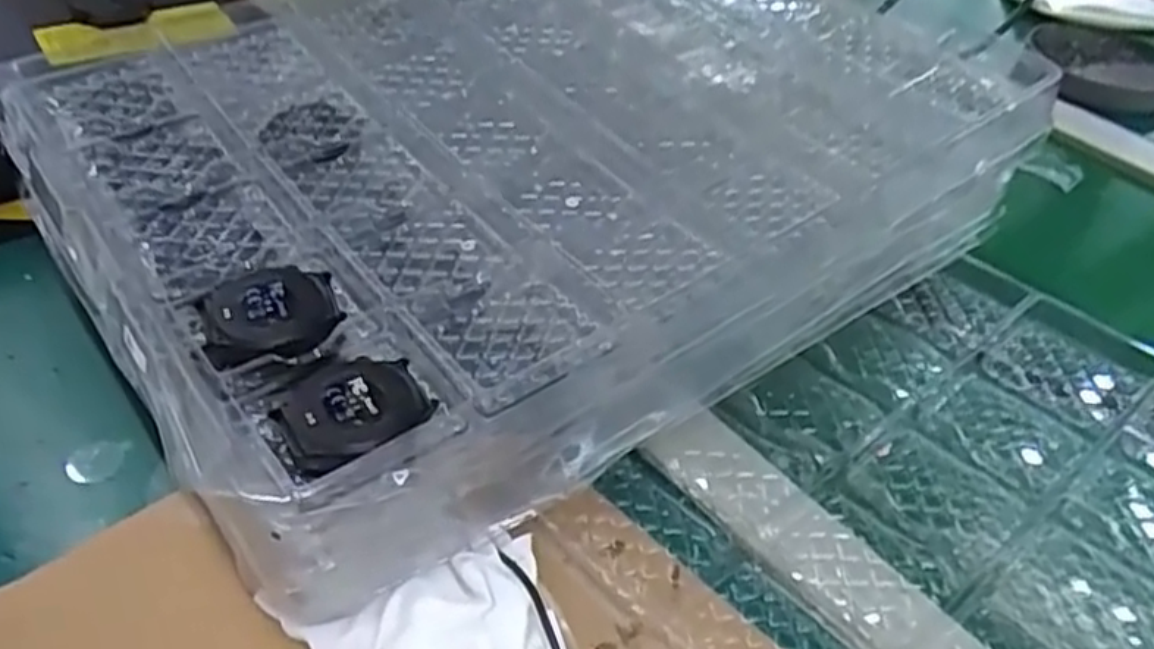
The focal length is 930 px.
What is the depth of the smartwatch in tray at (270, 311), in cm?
34.5
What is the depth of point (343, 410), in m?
0.310
